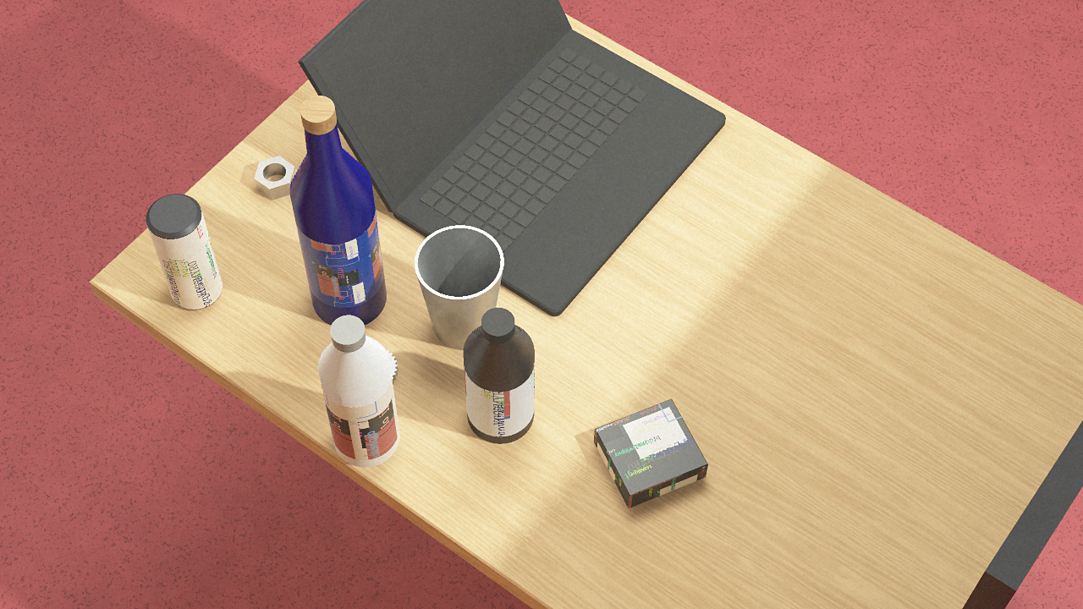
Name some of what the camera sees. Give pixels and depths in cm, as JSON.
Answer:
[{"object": "bottle", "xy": [499, 378], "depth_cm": 145.9}, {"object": "laptop", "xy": [508, 130], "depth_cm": 175.1}]

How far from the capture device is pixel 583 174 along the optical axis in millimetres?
1721

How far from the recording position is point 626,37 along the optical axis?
2.682 m

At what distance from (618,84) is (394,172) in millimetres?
280

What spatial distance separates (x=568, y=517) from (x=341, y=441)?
0.738ft

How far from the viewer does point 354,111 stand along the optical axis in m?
1.635

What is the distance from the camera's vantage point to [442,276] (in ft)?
5.265

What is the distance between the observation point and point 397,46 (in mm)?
1660

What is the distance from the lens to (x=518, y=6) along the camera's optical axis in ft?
5.803

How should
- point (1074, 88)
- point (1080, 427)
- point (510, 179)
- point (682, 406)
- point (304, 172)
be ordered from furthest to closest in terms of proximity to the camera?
point (1074, 88), point (510, 179), point (682, 406), point (304, 172), point (1080, 427)

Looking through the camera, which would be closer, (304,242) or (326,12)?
(304,242)

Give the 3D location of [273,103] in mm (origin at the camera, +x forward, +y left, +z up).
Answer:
(2601, 431, 323)

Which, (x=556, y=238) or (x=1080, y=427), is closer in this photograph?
(x=1080, y=427)

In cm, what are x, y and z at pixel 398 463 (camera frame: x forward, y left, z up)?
(154.9, 13.7, -15.2)

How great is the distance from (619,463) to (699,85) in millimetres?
1233

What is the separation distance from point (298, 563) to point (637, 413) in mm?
792

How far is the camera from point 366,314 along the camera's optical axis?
1618 millimetres

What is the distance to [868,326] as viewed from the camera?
1637mm
